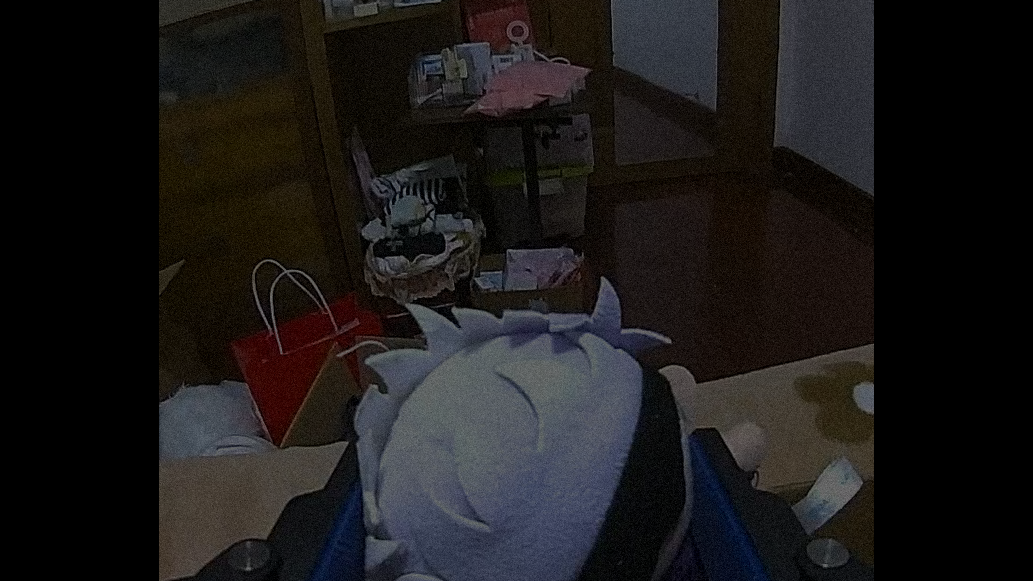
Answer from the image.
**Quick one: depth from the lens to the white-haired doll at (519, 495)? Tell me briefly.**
The depth is 8.7 cm.

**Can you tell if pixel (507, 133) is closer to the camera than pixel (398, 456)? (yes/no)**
no

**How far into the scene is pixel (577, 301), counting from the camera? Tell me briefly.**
124.3 cm, roughly.

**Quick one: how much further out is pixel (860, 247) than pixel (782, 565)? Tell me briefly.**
Roughly 151.4 cm.

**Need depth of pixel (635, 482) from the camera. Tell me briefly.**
9.2 cm from the camera.

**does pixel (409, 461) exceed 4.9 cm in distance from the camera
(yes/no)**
yes

